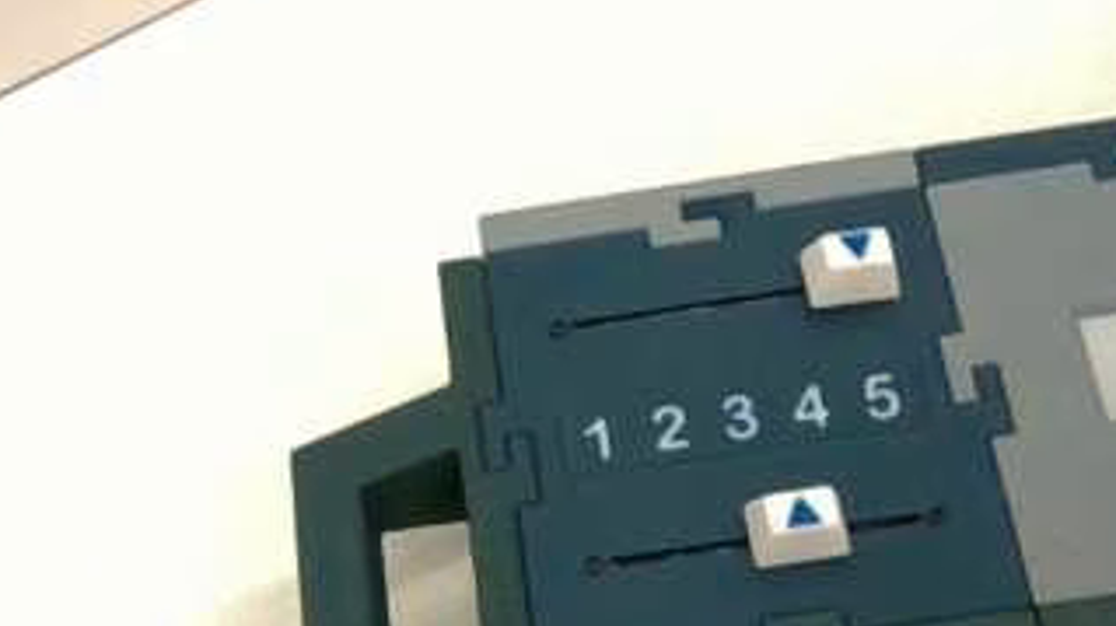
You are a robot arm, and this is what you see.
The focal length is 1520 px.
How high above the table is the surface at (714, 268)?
9cm
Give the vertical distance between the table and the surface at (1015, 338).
9cm
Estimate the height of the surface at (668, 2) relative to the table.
0cm
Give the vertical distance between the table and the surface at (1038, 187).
9cm
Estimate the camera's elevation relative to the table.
38cm
